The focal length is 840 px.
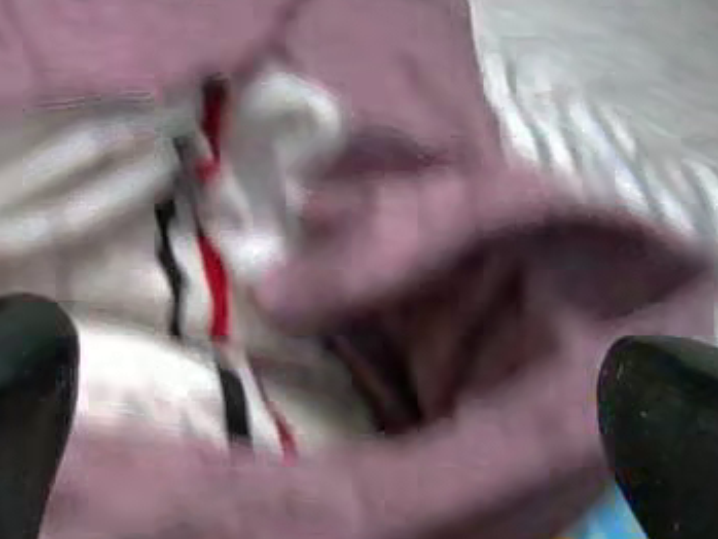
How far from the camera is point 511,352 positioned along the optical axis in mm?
211

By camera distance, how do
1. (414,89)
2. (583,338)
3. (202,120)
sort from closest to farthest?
(583,338)
(202,120)
(414,89)

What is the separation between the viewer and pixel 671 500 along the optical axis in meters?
0.089

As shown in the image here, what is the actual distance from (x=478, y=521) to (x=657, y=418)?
0.068 meters

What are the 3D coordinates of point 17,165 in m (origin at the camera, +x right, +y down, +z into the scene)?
(-0.089, -0.027, 0.211)

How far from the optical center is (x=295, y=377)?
24.6cm

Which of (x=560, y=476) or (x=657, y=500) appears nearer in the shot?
(x=657, y=500)

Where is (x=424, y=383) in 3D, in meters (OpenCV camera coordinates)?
(0.018, 0.033, 0.239)

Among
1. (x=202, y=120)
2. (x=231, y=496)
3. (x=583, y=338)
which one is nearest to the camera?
(x=231, y=496)

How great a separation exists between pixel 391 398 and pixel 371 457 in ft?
0.294

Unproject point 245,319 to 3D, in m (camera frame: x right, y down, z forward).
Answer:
(-0.035, 0.015, 0.249)

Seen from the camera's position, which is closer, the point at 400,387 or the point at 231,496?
the point at 231,496

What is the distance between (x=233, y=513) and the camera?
152 millimetres

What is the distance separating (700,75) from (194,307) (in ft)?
2.512

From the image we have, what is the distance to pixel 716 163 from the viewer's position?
0.667 metres

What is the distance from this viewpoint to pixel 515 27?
80.5 cm

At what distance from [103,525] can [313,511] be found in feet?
0.126

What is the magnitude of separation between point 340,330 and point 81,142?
0.088 metres

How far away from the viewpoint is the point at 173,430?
0.703 feet

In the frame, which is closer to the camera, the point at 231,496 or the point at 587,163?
the point at 231,496

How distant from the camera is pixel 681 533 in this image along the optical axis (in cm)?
8.7

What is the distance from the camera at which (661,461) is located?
91 millimetres

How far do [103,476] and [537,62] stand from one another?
64.8 cm
